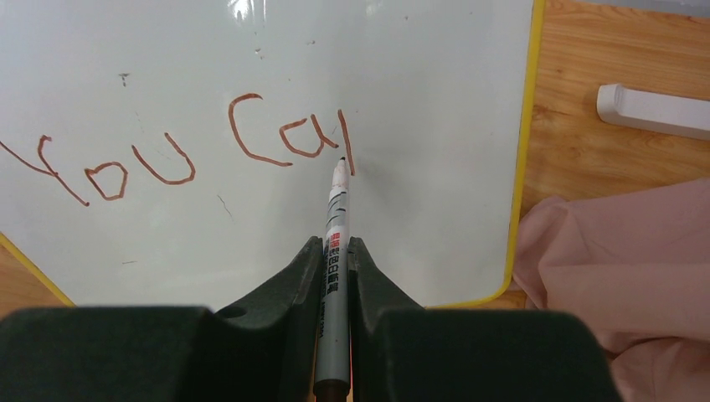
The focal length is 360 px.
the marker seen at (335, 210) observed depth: 161 mm
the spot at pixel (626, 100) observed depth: 340 mm
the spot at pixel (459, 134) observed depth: 205 mm
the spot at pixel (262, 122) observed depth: 200 mm
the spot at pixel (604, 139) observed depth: 354 mm
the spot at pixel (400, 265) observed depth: 265 mm
